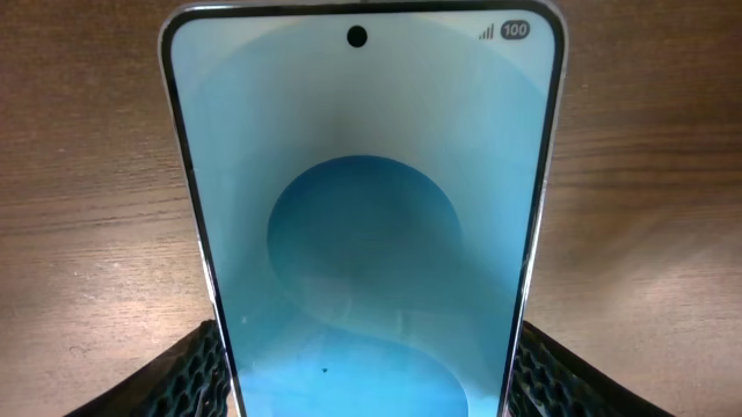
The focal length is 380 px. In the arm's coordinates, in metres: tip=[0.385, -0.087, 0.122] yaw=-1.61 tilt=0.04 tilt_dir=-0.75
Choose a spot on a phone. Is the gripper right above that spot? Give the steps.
Phone: at (364, 111)
Where the gripper would land: (368, 342)
Gap right in the picture ≈ -0.001 m
Gap up in the picture ≈ 0.058 m
Picture right, in the arm's axes = (cos(yaw), sin(yaw)) = (cos(-1.61), sin(-1.61)) = (-0.039, -0.999)
Picture up, in the arm's axes = (-sin(yaw), cos(yaw)) = (0.999, -0.039)
Move = gap right × picture right + gap up × picture up = -0.001 × (-0.039, -0.999) + 0.058 × (0.999, -0.039) = (0.058, -0.001) m
New position = tip + move = (0.385, -0.087) + (0.058, -0.001) = (0.443, -0.088) m
Length of the move = √(0.058² + (-0.001)²) = 0.058 m
Lined up (within 0.02 m)? 0.058 ≥ 0.02, so no
